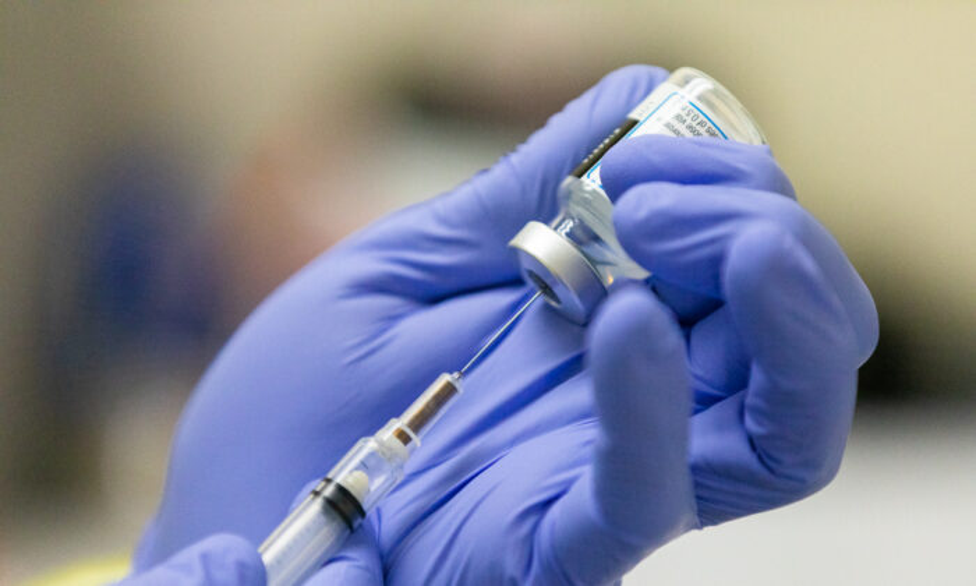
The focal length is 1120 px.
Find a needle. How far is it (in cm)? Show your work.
Pixel: (498, 335)
Endpoints: (458, 377), (540, 292)
Apparent span = sqrt((540 - 458)**2 + (377 - 292)**2) = 118 px
Actual span ~ 2.1 cm
Depth = focal length * actual span / apparent span = 1120 * 2.1 / 118 = 19.9 cm
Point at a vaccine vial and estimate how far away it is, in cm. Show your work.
Pixel: (590, 212)
Endpoints: (540, 290), (715, 81)
Apparent span = sqrt((715 - 540)**2 + (290 - 81)**2) = 273 px
Actual span ~ 4.7 cm
Depth = focal length * actual span / apparent span = 1120 * 4.7 / 273 = 19.3 cm
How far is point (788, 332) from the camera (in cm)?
16.1
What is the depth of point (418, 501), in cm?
20.0
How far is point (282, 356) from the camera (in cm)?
22.1
